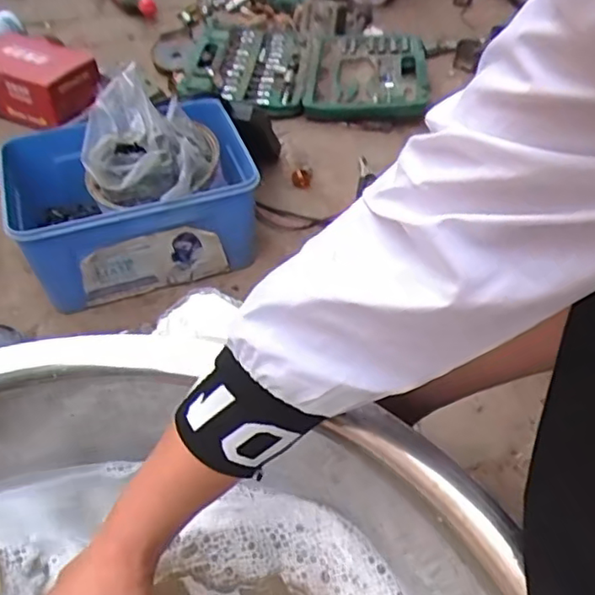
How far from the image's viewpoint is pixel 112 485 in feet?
1.635

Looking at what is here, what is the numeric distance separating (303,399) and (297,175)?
56.3cm

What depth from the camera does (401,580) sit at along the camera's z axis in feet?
1.501

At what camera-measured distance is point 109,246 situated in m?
0.619

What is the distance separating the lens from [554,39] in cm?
21.4

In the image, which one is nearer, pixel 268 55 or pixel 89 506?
pixel 89 506

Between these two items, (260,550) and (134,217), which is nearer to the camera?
(260,550)

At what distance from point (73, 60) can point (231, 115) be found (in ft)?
0.923

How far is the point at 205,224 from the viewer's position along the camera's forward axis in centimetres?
65.3

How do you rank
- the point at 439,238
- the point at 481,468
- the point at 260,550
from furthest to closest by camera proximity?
the point at 481,468
the point at 260,550
the point at 439,238

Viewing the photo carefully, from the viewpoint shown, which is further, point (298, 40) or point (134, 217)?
point (298, 40)

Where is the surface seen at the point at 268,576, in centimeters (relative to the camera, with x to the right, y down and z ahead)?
(-2.1, 20.6, 45.4)

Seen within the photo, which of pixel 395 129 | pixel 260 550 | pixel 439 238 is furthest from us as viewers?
pixel 395 129

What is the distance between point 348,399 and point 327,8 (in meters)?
0.984

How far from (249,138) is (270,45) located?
34.5 cm

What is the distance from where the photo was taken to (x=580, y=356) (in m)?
0.309

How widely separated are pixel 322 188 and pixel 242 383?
56.5cm

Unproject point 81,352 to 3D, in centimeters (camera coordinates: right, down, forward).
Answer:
(-15.6, 4.0, 44.5)

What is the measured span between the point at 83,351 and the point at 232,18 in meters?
0.796

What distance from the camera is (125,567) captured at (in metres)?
0.351

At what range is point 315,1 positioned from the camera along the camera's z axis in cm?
110.9

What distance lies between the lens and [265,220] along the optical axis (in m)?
0.779

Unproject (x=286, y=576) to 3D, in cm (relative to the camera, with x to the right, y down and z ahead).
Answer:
(-0.8, 20.6, 45.5)
